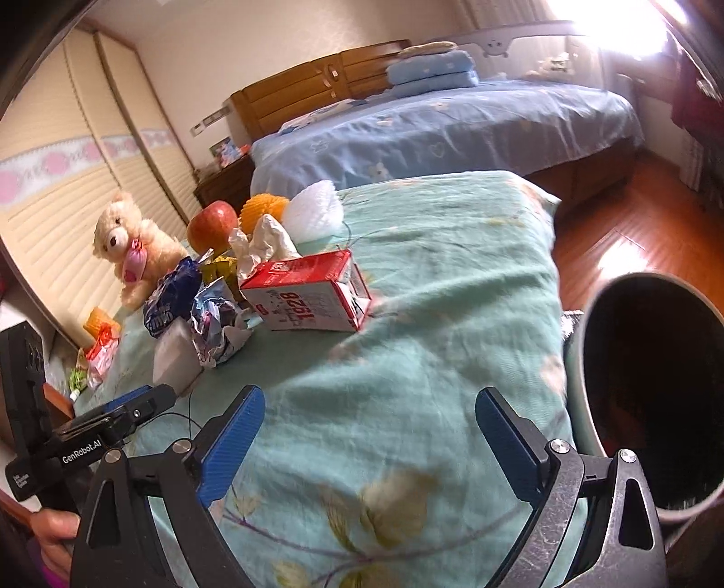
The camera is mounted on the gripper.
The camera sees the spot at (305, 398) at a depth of 16 centimetres.
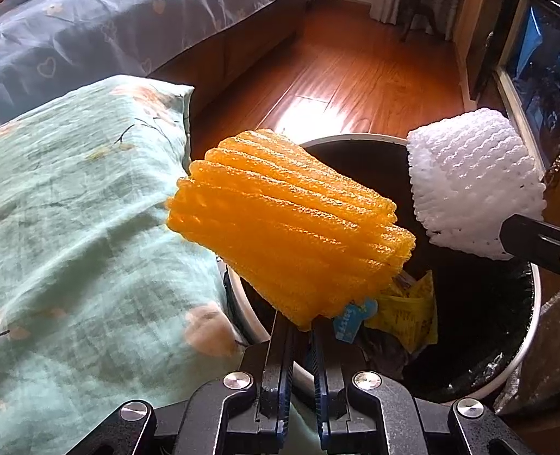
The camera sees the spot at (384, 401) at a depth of 7 centimetres.
